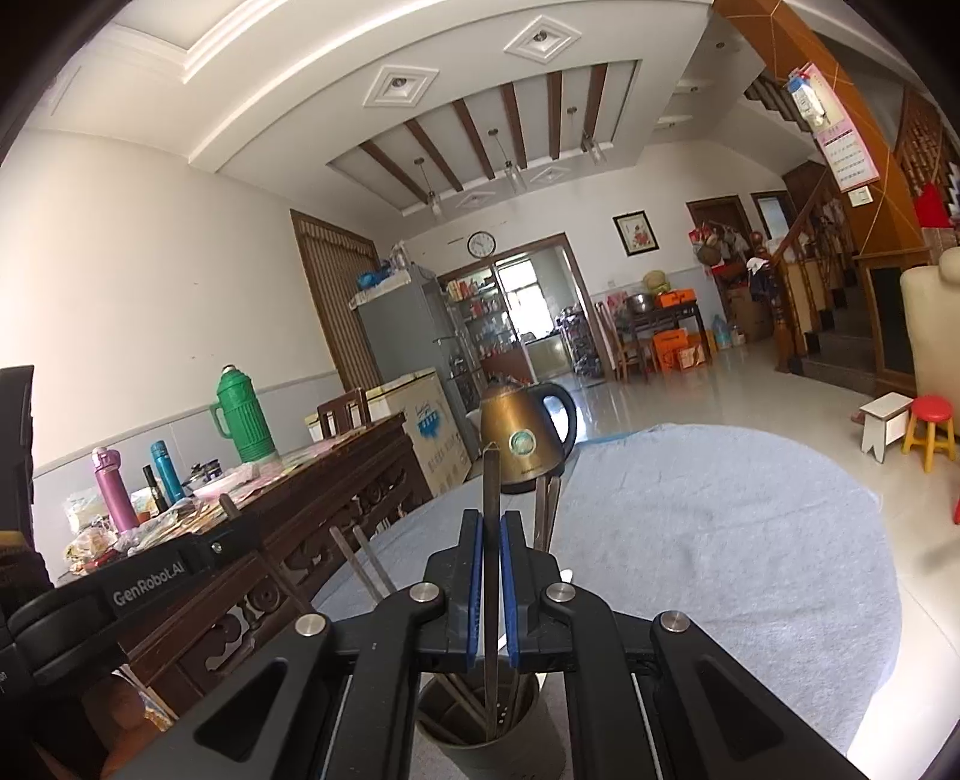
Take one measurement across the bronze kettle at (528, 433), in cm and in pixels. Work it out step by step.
Real span ≈ 20.0 cm
Opposite edges: (527, 387), (531, 490)
Span in the image = √((531 − 527)² + (490 − 387)²) = 103 px
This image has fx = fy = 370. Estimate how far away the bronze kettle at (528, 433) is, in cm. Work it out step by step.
Distance = focal length × real span ÷ span in the image = 370 × 20.0 ÷ 103 = 71.8 cm
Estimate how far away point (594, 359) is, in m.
4.812
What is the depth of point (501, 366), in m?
4.777
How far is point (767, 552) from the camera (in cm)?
29.6
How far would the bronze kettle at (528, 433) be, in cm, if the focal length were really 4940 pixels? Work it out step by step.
Distance = focal length × real span ÷ span in the image = 4940 × 20.0 ÷ 103 = 959.2 cm
